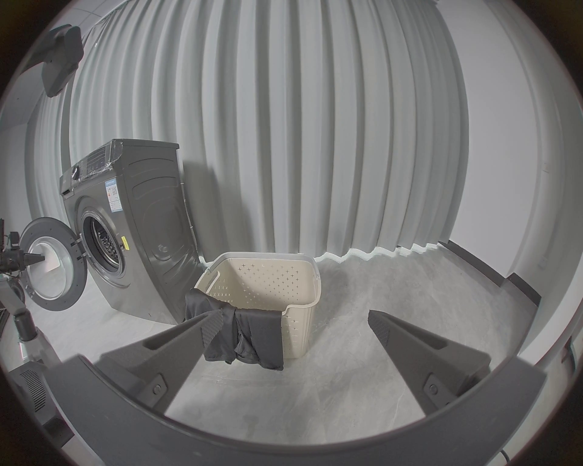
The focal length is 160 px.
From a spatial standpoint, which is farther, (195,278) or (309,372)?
(195,278)

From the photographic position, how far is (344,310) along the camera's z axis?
0.745m

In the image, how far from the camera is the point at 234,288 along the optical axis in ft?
2.137

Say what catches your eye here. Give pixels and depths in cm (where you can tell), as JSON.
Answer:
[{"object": "grey washing machine", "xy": [133, 224]}, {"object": "dark grey garment", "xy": [243, 335], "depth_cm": 40.0}, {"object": "cream laundry basket", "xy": [267, 278], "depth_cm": 65.1}]

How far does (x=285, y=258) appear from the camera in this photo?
614 mm

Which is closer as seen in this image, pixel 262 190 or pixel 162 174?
pixel 162 174

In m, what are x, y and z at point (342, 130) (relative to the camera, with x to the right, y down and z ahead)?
(0.303, -0.620, 0.838)

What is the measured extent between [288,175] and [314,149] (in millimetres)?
226

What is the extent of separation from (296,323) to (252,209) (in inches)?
30.37

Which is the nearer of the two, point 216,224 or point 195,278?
point 195,278

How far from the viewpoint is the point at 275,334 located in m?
0.394

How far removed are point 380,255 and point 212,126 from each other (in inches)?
59.89

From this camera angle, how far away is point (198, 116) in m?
0.740

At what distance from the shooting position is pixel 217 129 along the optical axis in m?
0.741

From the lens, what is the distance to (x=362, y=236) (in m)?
1.165

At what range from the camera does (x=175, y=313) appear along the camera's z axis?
590 millimetres

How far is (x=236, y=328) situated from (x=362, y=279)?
84.6 centimetres

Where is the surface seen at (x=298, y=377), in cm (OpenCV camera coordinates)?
(2.1, 53.8, 45.5)
